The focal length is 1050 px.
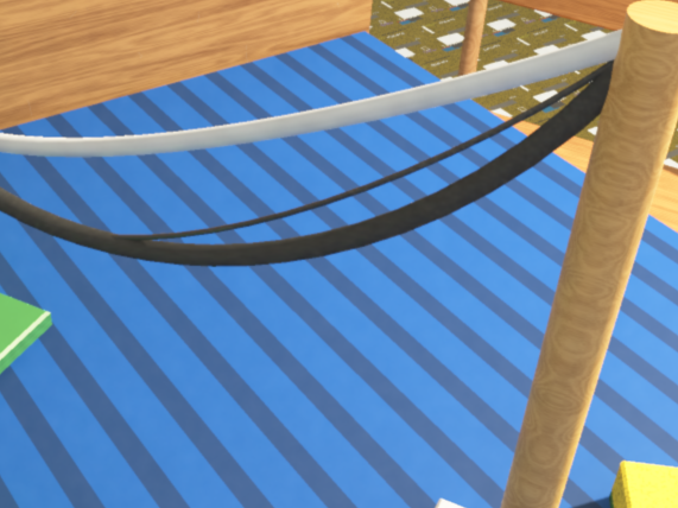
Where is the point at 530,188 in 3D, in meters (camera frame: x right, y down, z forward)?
(0.165, -0.057, 0.918)

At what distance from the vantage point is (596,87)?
1.299 feet

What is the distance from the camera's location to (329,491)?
63.7cm

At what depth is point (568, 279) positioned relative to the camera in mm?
440

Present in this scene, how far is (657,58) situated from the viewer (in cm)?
37.1

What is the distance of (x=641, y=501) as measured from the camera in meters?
0.606

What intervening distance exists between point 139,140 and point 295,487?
0.802 ft

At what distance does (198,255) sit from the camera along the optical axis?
534 millimetres

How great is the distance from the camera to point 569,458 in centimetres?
50.1

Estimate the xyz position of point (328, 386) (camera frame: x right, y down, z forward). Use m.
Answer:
(-0.007, 0.089, 0.708)

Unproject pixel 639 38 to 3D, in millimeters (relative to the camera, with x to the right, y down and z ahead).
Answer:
(105, -75, 371)

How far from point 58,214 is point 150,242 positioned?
1.038 ft

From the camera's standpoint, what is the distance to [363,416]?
689mm

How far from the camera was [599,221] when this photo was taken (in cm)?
41.6
